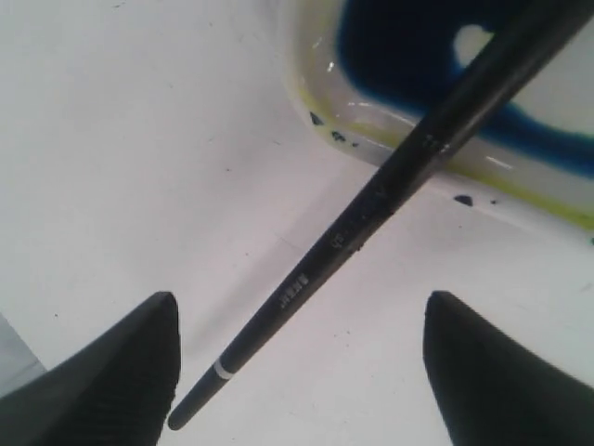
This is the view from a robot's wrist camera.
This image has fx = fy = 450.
(1) Tell me whether the jaws would still fall short of the brush handle once pushed 2 cm along their axis.
Solution: No.
(2) Please report the left/right offset of the brush handle from the gripper. (Unit: centimetres) Roughly is fine. Count right as positive.
Solution: 5
(3) up/down in my cam frame to face the brush handle
Solution: up
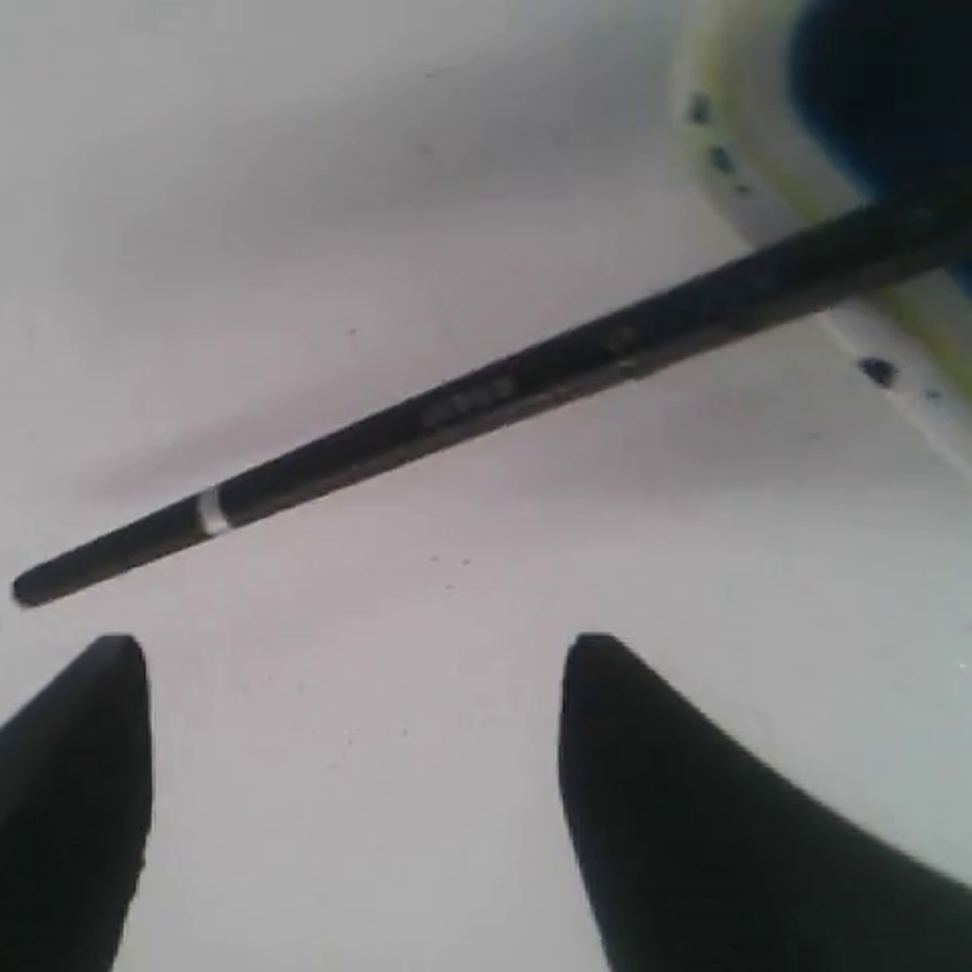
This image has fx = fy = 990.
(4) Tell me whether the jaws would still fall short of the brush handle once pushed 2.1 cm along their axis.
Solution: Yes.
(5) Please report the left/right offset of the brush handle from the gripper. (Unit: centimetres) Roughly is fine. Count right as positive.
Solution: 7
(6) up/down in my cam frame to face the brush handle
Solution: up
